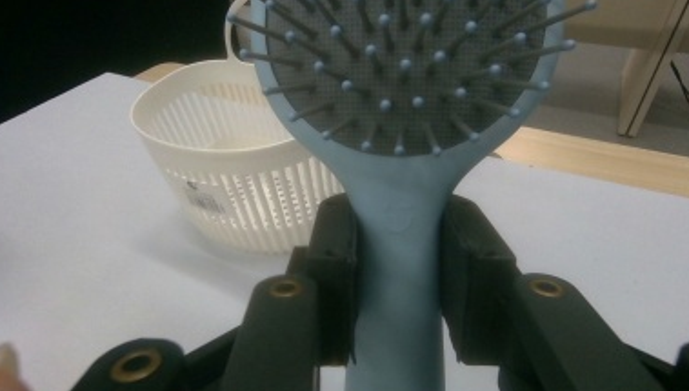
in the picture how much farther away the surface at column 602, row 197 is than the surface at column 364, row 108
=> 23.5 cm
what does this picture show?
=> a gripper is holding a pale blue hairbrush by its handle above a white surface, with a cream plastic basket behind it.
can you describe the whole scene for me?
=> a dark gripper has its two jaws closed around the handle of a light blue hairbrush, with the bristles facing the camera. behind it, a cream slotted plastic basket sits on a white surface with light wood at its edge. the background is very dark on the left, with a grey floor and a wooden piece of furniture on the right.
